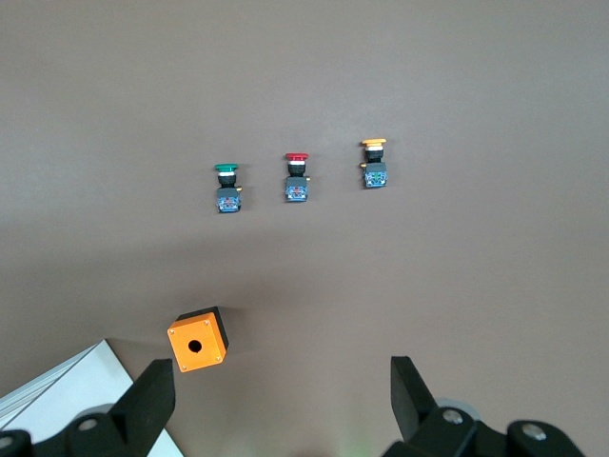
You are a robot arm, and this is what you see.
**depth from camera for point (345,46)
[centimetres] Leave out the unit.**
58.7

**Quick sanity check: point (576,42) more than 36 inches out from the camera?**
No

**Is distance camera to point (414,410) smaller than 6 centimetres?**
No

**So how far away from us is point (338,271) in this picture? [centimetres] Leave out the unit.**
64.4

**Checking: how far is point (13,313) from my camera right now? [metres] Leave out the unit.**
0.642

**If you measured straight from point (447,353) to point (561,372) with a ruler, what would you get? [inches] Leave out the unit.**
8.8

